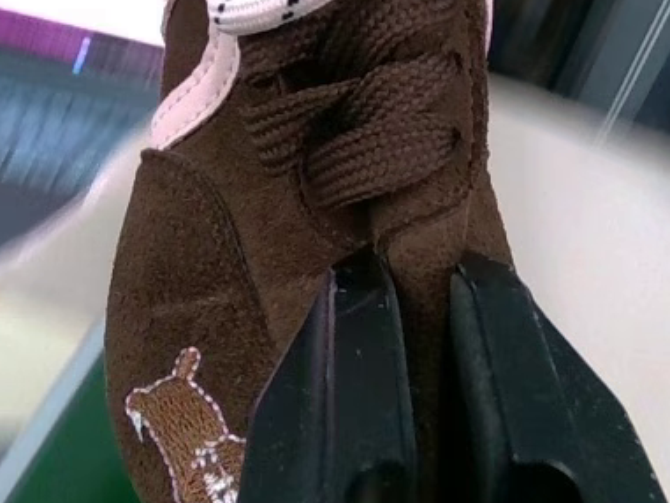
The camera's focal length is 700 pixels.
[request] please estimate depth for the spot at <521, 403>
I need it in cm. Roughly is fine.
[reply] 6 centimeters
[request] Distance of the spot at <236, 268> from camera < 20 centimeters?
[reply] yes
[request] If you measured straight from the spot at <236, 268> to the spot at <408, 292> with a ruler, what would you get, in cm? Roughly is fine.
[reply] 3 centimeters
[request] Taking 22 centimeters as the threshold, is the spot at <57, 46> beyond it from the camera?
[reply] yes
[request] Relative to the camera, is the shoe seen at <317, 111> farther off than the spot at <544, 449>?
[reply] yes
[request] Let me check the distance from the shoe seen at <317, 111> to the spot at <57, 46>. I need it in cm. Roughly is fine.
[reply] 49 centimeters
